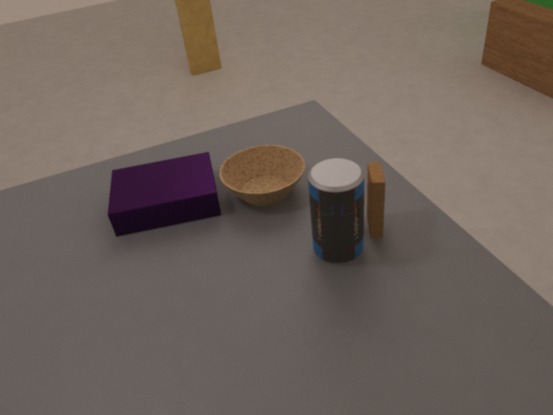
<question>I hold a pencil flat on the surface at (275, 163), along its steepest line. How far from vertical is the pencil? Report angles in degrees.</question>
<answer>34 deg</answer>
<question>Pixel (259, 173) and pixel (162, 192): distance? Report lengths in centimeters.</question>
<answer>16.2 cm</answer>
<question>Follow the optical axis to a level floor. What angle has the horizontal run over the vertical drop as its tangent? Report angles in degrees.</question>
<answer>52 deg</answer>
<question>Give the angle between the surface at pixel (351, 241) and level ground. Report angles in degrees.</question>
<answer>90 deg</answer>
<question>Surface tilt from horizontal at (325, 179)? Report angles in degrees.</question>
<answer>0 deg</answer>
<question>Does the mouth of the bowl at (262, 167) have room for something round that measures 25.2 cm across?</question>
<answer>No</answer>
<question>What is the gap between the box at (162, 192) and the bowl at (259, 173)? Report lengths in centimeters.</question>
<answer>0.9 cm</answer>
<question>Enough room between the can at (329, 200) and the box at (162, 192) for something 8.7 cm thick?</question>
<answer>Yes</answer>
